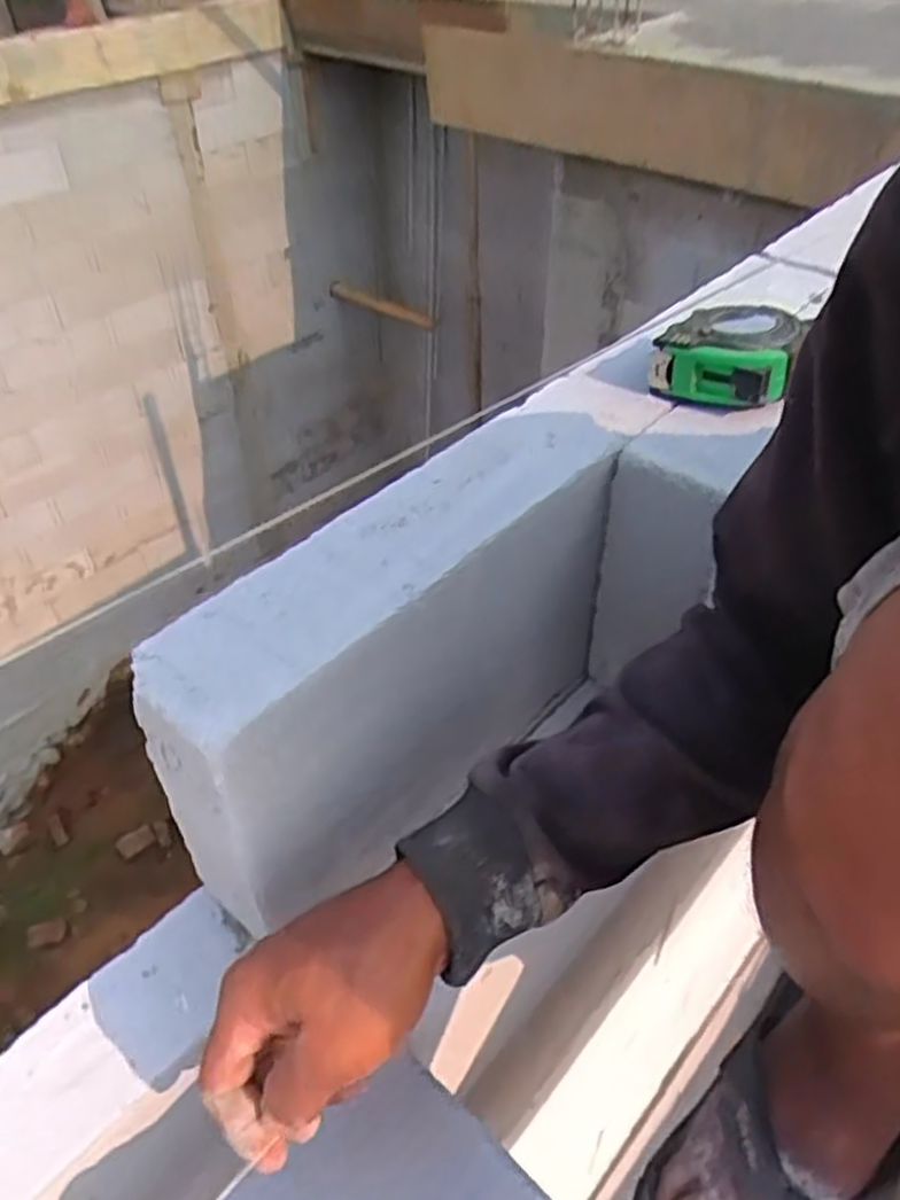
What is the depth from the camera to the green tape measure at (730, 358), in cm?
52.6
